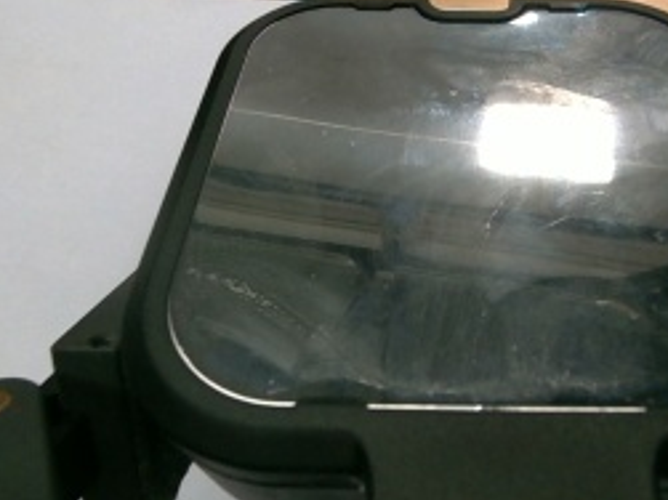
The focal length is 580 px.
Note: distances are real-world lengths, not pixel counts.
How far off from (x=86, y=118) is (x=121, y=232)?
0.060 meters

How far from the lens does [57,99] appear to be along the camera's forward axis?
0.234m

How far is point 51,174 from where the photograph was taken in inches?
8.28

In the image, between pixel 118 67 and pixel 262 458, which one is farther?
pixel 118 67

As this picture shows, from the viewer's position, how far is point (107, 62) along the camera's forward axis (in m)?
0.243

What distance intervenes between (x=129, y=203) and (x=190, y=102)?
4.8cm

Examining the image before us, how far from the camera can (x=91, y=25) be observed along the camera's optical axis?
26.1cm

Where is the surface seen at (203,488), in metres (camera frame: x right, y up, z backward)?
(-0.030, -0.055, -0.141)

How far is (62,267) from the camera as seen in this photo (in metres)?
0.186

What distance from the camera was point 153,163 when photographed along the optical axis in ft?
0.675

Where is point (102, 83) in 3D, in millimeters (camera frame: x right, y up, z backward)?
(-89, 65, -236)

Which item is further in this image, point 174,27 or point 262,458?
point 174,27

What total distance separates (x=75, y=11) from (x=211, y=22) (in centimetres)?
6.5

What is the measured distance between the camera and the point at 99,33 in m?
0.257

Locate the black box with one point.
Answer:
(504, 246)

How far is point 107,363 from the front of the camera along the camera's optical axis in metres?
0.070

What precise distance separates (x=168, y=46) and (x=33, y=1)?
84 mm
